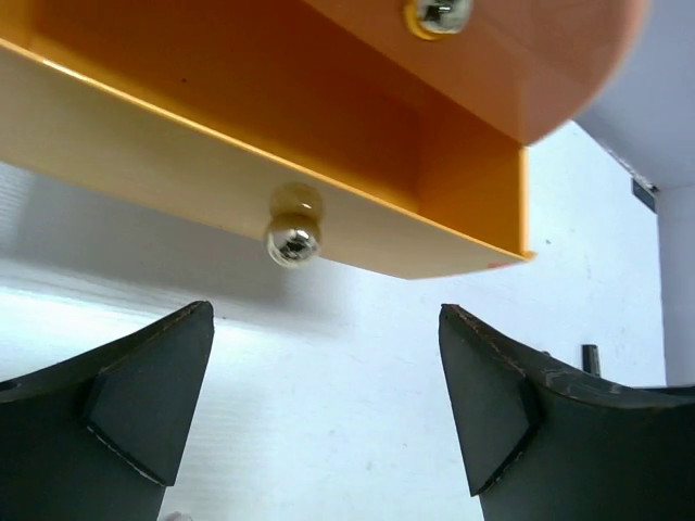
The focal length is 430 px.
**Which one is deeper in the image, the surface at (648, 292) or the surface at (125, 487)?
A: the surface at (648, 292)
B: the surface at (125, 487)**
A

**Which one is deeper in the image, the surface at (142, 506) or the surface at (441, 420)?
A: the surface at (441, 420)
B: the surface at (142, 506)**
A

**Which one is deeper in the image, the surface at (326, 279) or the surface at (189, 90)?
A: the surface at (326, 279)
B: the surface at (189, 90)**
A

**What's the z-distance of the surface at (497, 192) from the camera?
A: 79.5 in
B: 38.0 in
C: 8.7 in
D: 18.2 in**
C

